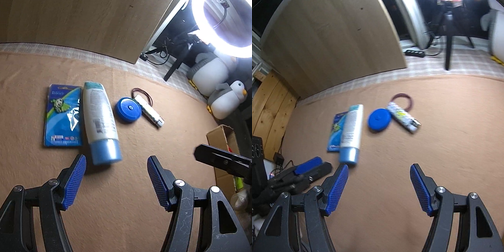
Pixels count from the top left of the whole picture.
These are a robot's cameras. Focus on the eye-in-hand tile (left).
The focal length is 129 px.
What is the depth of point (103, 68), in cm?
27.7
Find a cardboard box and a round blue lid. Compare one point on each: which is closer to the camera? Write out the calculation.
Cardboard box: at (223, 139), depth ~ 28.4 cm
Round blue lid: at (128, 110), depth ~ 23.2 cm
Comparison: 23.2 < 28.4
Closer: round blue lid
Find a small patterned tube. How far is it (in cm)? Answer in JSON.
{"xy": [150, 110], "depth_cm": 25.9}
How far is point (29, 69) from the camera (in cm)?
19.8
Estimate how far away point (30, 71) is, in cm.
19.7
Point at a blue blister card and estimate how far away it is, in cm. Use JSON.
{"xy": [63, 116], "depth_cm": 18.3}
